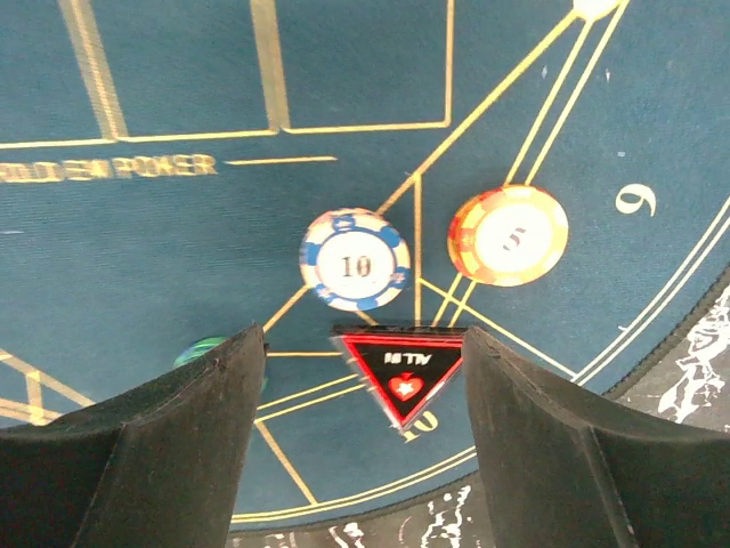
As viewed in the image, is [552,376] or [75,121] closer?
[552,376]

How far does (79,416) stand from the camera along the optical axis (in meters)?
0.08

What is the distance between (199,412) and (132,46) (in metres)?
0.13

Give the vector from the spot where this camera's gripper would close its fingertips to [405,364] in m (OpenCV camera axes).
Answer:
(0.020, 0.019, 0.055)

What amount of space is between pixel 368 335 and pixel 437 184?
2.82 inches

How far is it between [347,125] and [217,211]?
0.207 feet

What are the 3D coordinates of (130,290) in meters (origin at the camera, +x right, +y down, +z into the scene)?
(-0.106, 0.005, 0.200)

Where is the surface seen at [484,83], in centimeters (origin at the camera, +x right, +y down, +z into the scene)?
(4.1, -6.7, 15.3)

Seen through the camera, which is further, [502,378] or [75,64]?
[75,64]

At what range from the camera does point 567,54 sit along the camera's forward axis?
0.15 metres

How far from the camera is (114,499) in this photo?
2.44 inches

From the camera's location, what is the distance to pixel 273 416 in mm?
233

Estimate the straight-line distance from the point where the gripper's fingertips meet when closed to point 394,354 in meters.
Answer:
0.06

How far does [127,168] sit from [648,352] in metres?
0.24

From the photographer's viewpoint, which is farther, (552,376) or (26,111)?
(26,111)

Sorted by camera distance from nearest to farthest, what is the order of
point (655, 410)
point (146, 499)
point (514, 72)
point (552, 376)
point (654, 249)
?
1. point (146, 499)
2. point (552, 376)
3. point (514, 72)
4. point (654, 249)
5. point (655, 410)

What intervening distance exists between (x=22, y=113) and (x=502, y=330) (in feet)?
0.69

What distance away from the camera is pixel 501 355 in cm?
11.5

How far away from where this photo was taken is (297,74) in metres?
0.15

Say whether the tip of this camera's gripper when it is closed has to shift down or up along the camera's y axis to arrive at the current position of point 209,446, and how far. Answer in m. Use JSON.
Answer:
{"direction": "down", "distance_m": 0.017}

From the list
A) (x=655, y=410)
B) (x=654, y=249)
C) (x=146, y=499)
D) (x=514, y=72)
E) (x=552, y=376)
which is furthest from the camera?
(x=655, y=410)

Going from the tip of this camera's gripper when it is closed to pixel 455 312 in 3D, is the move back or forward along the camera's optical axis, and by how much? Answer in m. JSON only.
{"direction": "forward", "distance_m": 0.049}

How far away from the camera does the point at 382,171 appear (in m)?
0.17

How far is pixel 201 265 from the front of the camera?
19.2 centimetres

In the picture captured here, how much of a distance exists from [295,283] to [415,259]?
0.173 ft

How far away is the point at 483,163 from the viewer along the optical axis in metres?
0.17

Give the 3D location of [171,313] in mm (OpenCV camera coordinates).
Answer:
(-89, 16, 205)
